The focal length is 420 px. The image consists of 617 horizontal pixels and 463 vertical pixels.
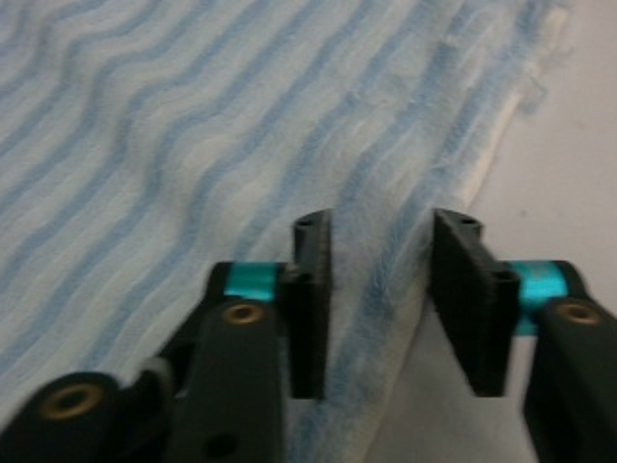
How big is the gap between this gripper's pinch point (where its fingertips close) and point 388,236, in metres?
0.007

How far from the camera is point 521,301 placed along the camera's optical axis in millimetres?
69

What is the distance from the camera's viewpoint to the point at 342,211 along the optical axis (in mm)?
120

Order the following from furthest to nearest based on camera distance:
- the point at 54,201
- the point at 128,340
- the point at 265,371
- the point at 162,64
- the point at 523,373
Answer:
the point at 162,64 → the point at 54,201 → the point at 128,340 → the point at 523,373 → the point at 265,371

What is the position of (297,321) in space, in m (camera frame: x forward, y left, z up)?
(0.072, 0.002, -0.015)

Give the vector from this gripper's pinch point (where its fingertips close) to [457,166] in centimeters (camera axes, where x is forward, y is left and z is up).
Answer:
(1.1, -2.8, 2.6)

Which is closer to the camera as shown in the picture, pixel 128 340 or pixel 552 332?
pixel 552 332

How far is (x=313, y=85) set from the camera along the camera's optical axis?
14.2cm

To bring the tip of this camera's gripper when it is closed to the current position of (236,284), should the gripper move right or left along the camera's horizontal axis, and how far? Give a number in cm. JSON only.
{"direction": "left", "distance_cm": 3.0}

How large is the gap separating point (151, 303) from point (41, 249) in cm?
3.9

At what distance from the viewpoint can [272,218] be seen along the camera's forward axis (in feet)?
0.399

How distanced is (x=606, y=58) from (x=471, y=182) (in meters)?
0.071

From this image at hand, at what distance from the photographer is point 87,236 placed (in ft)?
0.412

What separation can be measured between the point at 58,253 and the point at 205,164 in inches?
1.89

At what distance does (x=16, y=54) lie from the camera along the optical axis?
6.49 inches

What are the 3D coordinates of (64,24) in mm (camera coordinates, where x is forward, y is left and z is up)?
(171, 95, 82)

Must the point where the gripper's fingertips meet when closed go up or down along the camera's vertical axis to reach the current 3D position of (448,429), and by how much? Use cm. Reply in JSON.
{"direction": "down", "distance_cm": 3.8}

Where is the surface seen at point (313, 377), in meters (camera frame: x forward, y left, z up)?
(0.075, -0.001, -0.026)

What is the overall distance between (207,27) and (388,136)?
8.5 cm

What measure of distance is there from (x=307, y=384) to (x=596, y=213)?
0.094 meters

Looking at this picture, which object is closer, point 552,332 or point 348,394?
point 552,332

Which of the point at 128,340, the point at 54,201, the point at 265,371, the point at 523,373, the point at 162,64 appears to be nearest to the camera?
the point at 265,371

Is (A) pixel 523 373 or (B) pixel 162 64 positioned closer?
(A) pixel 523 373

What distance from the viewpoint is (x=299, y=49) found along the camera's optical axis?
151mm

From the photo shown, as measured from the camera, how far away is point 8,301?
4.63 inches

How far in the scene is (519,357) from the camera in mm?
83

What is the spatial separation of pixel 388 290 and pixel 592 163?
73mm
